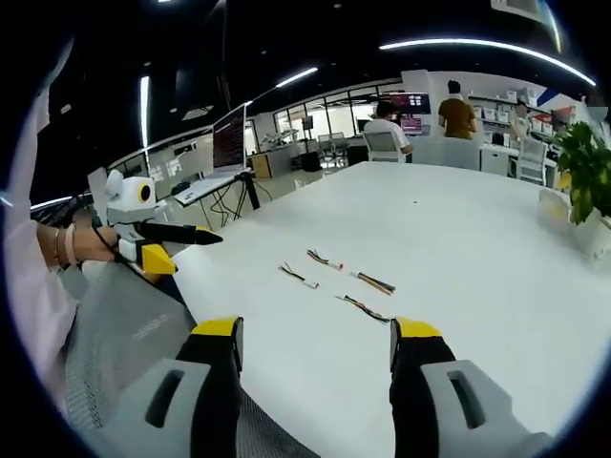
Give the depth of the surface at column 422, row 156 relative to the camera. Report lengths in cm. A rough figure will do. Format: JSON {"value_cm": 114}
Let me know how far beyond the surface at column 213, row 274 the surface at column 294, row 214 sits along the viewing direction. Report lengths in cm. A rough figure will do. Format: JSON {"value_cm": 22}
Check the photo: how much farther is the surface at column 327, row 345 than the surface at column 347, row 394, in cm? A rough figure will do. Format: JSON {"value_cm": 6}
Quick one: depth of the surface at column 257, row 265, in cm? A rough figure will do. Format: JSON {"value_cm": 41}
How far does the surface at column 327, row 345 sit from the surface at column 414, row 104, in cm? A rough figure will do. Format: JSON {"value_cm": 330}
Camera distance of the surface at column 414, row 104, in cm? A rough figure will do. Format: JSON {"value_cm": 229}
